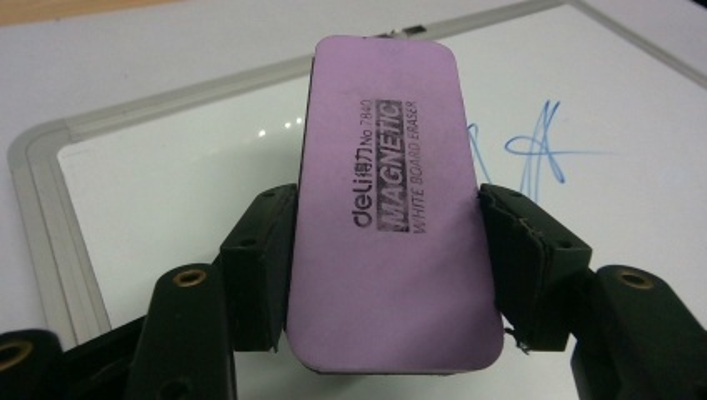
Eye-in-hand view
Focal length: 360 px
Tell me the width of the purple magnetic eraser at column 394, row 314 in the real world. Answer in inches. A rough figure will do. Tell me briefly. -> About 2 inches.
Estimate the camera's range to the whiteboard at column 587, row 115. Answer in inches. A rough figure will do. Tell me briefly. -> 10 inches or so.
